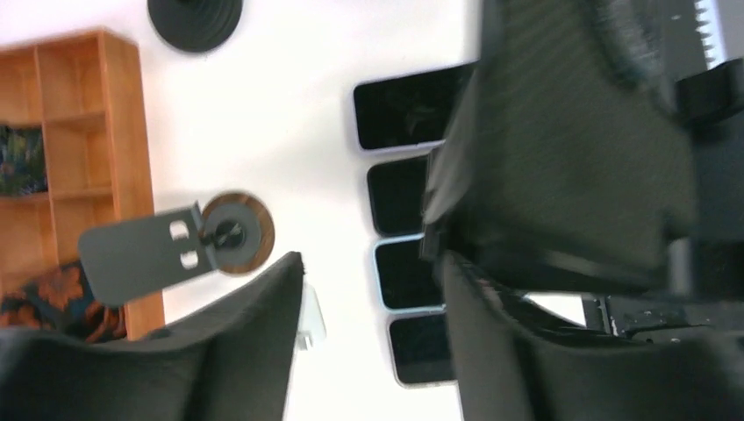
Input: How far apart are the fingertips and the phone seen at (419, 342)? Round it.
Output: 26 centimeters.
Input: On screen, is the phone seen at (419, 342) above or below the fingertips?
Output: Below.
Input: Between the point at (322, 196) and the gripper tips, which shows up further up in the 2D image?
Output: The point at (322, 196).
